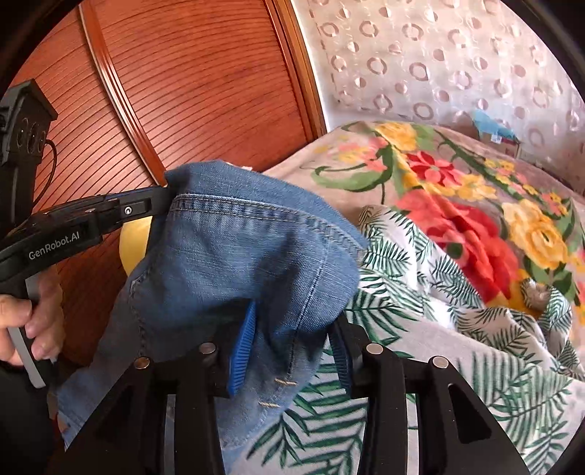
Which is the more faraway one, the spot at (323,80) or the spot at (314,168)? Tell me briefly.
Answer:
That's the spot at (323,80).
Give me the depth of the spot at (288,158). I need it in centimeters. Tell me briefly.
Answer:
Maybe 91.3 centimeters.
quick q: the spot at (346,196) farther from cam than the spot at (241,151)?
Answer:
no
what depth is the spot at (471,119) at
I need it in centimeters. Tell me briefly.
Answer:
111.5 centimeters or so.
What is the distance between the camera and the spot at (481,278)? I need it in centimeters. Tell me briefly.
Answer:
Roughly 45.5 centimeters from the viewpoint.
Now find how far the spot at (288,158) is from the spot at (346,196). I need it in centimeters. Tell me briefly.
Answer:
Somewhere around 34.2 centimeters.
